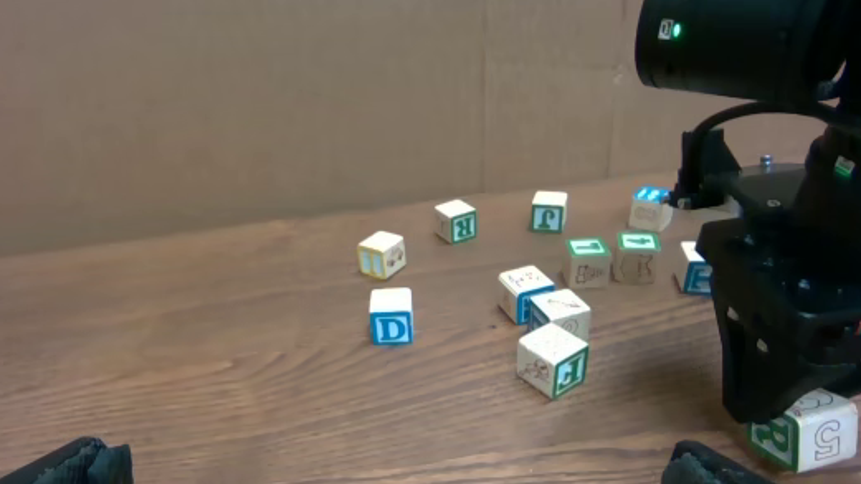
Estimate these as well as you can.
- Suppose a radar at the camera lens pinged once. Would the echo off the blue-faced cube at column 526, row 281 arrive before the echo off the letter cube at column 808, row 438?
- No
- A laser rangefinder at the camera fires one pulse that strikes both the blue-faced cube at column 526, row 281 and the letter cube at column 808, row 438. Does the reflection off the blue-faced cube at column 526, row 281 come back later?
- Yes
- Measuring in pixels up from the bottom edge of the photo, is the animal-picture cube at column 382, row 248 at a greater height than the letter cube at column 808, row 438?
- Yes
- If the photo were rotated a quarter turn counterclockwise, would the letter cube at column 808, row 438 end up nearer the top or bottom?
- Top
- From the camera's view, which side of the gripper is the letter cube at column 808, row 438 not on, right or left?
- Left
- Which of the animal-picture cube at column 382, row 248 or the blue-faced cube at column 526, row 281 would come nearer the other if slid leftward in the camera's view?
- The blue-faced cube
